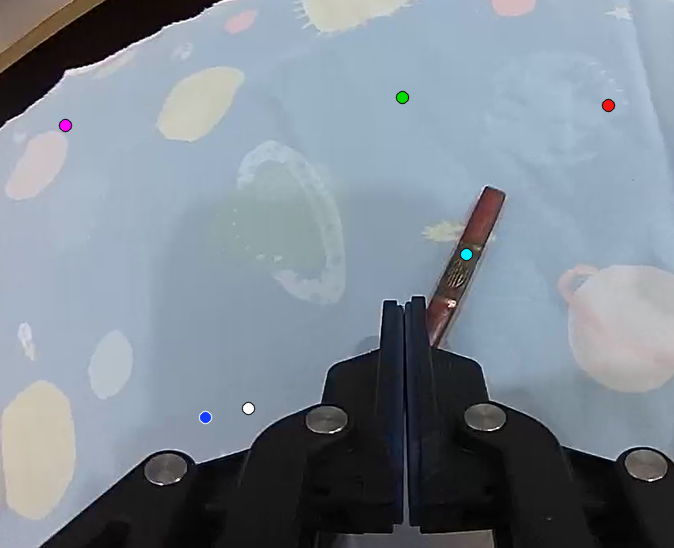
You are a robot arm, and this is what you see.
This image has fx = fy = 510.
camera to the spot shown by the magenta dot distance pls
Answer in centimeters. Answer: 25.6 cm
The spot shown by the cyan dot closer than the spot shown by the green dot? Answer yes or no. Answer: Yes
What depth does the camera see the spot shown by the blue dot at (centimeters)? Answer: 14.7 cm
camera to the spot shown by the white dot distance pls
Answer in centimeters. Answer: 14.3 cm
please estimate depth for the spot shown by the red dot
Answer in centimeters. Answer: 14.7 cm
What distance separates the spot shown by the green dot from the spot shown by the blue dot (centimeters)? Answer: 12.8 cm
